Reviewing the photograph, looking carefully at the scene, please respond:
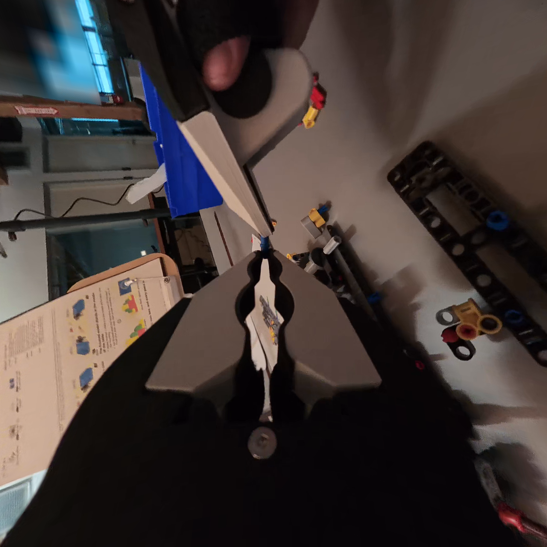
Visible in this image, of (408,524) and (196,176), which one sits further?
(196,176)

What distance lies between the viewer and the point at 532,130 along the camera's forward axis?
91 millimetres

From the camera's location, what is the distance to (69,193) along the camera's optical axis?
13.507 feet

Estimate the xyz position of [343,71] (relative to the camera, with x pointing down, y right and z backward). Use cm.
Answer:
(-13.3, 4.6, -16.0)

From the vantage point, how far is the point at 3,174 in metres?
3.760

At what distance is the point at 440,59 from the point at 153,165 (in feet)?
19.053

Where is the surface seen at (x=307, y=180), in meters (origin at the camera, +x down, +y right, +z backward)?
(-0.084, 0.031, -0.220)

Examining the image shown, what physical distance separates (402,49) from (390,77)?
0.011 metres

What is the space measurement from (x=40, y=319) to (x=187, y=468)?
1.991ft

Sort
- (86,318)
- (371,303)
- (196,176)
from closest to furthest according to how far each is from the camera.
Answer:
(371,303)
(196,176)
(86,318)

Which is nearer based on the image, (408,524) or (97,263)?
(408,524)

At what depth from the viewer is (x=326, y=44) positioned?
0.553 feet

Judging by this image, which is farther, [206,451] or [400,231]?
[400,231]

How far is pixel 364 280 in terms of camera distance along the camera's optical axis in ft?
0.594

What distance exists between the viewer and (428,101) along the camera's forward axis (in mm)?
120

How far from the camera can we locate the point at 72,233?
3881 millimetres

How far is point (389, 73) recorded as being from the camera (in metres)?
0.134

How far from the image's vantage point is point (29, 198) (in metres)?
3.820

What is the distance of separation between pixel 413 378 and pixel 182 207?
0.462 m

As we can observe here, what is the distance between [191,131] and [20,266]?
485.9 cm

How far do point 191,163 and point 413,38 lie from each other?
32.5 cm

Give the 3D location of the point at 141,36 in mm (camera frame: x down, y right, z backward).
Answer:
(-80, -45, -80)

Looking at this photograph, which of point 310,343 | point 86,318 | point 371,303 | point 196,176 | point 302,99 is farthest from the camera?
point 86,318
